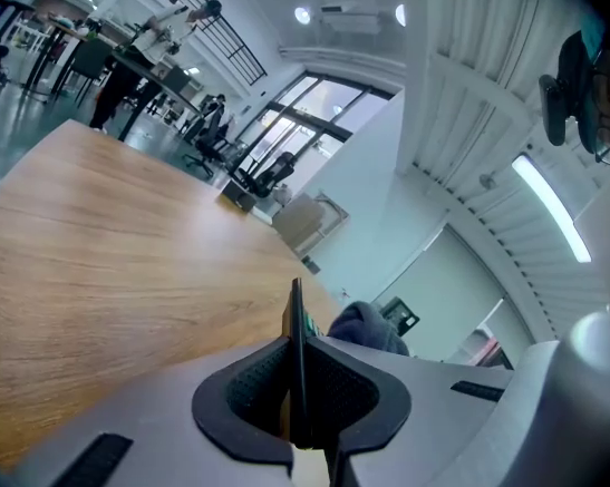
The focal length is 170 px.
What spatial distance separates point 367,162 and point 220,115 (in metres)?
2.682

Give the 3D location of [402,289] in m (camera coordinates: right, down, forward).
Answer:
(1.596, 0.727, 2.528)

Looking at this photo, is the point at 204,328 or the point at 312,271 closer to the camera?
the point at 204,328

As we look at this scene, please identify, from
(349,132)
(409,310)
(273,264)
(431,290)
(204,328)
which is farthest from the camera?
(349,132)

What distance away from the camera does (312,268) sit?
2.916 metres

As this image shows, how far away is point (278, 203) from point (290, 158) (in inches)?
30.00

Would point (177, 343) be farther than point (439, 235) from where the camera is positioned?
No

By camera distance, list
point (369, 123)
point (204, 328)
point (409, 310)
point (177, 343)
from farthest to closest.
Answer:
point (369, 123) > point (409, 310) > point (204, 328) > point (177, 343)

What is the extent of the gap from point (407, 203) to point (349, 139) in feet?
5.554

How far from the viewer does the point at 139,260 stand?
0.590 feet

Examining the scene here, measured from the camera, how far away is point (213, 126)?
7.420 ft

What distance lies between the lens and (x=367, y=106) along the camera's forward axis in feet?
11.427

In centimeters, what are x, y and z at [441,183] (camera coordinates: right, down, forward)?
(226.7, -102.9, 237.1)

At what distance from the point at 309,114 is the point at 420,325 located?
17.451 ft

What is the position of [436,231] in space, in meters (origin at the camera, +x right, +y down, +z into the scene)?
(2.158, -0.229, 2.429)

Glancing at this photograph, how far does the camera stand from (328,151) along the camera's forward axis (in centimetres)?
363.2

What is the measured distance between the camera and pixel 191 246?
30.0 cm

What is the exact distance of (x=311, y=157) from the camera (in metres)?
3.729

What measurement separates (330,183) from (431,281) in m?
2.442

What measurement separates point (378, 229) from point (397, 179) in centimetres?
96.3

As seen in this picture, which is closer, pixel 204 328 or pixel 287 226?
pixel 204 328

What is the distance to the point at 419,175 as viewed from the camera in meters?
2.599

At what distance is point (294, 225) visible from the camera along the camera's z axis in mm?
2910
